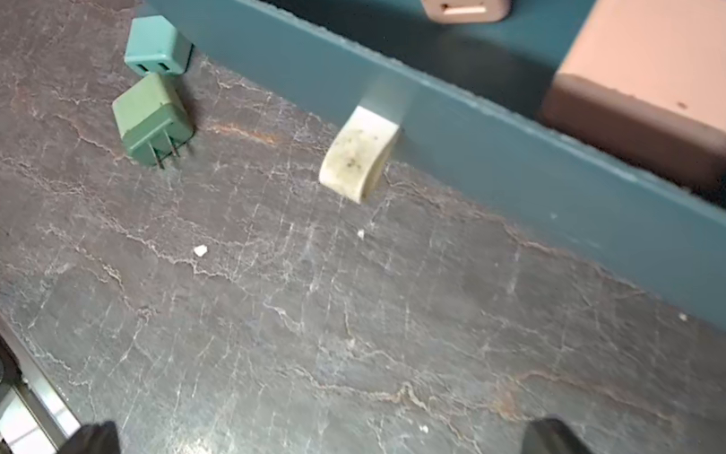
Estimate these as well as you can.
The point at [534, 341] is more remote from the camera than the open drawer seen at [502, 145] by 0.185 m.
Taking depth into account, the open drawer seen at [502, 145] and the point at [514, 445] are 0.209 m apart.
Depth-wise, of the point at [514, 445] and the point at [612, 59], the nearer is the point at [612, 59].
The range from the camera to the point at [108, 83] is 0.431 m.
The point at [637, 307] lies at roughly 0.299 m from the camera.
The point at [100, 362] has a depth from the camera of 0.368 m.
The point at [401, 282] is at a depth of 0.332 m.
